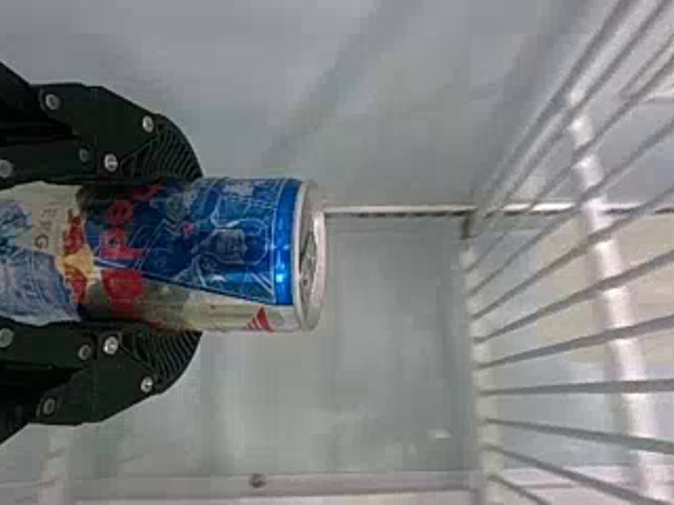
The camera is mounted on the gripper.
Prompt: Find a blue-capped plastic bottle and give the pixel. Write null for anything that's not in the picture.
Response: null

Prompt: Please tell me the depth of the spot at pixel (x=232, y=253) as seen from the camera. Answer in a sentence.
Response: Its depth is about 140 mm.

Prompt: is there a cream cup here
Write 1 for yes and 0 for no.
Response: 0

Prompt: At which pixel can you see a can, and how far away, in mm? Write null for anything that's not in the picture.
Response: (x=224, y=238), 142 mm

